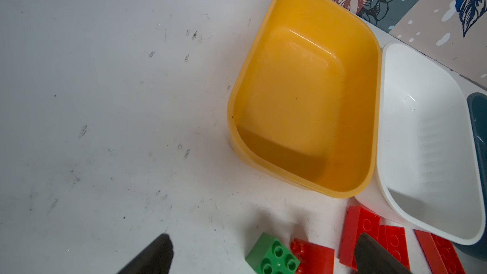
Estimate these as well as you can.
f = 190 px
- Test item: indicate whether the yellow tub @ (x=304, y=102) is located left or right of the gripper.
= right
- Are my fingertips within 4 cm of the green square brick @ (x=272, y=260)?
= no
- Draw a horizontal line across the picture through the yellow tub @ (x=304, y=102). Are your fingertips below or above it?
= below
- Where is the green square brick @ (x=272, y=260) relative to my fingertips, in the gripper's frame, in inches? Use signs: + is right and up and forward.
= (0.4, -3.3, 1.7)
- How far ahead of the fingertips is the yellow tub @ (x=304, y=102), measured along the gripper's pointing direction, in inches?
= 8.0
